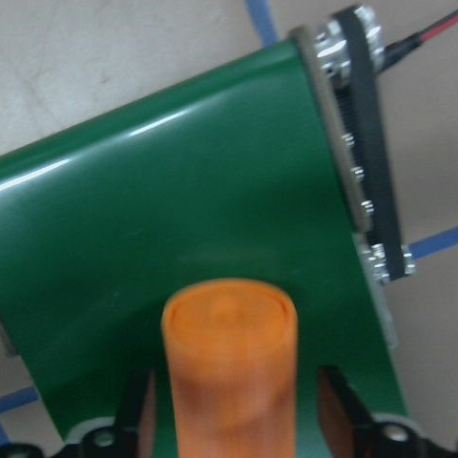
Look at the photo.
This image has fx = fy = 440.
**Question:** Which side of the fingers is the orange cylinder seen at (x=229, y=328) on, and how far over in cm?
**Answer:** Left by 0.2 cm

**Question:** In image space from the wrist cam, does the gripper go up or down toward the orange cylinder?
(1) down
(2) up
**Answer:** (2)

